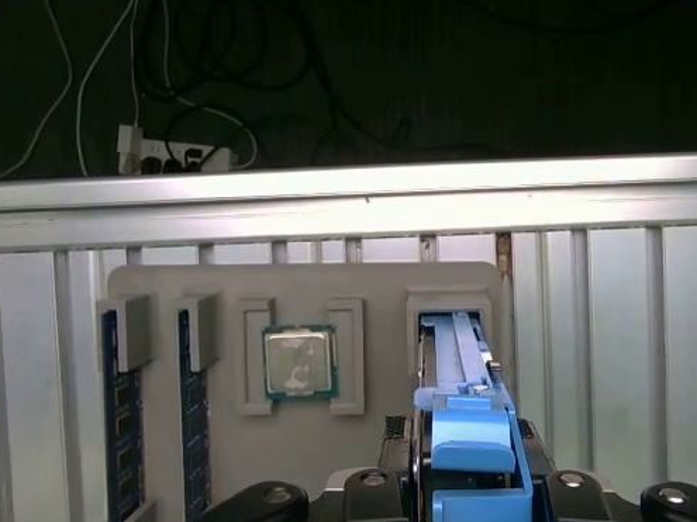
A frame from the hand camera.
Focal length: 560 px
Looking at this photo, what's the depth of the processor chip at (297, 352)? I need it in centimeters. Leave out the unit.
28.1
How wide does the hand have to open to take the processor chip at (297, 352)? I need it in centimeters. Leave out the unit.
3.5
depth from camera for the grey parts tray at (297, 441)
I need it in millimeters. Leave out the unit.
294
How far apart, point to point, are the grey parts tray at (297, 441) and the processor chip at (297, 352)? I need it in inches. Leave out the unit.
2.1
